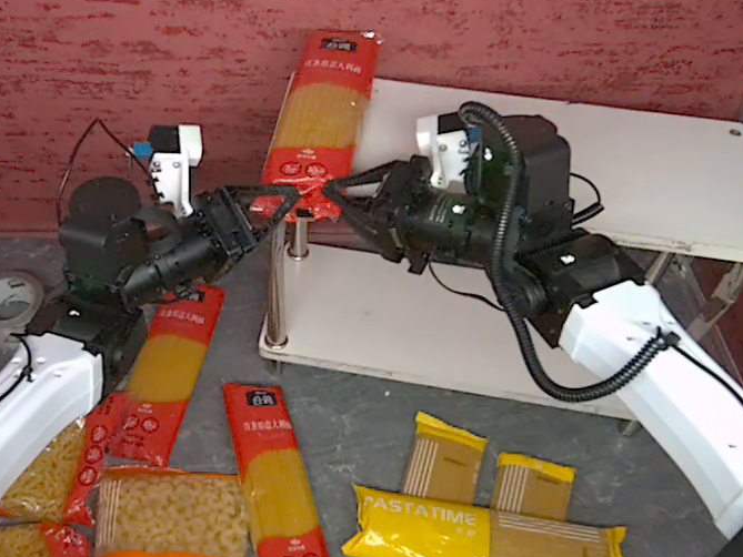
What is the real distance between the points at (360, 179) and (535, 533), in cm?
45.1
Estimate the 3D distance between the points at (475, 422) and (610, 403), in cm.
16.2
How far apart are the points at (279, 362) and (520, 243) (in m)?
0.481
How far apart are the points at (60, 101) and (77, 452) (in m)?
0.466
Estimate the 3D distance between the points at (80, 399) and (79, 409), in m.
0.010
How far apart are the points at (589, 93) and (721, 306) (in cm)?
37.6
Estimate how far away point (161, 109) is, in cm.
107.5
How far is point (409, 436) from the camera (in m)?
1.013
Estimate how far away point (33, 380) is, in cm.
58.0
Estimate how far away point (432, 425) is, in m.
1.009
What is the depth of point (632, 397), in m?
0.555
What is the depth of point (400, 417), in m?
1.037
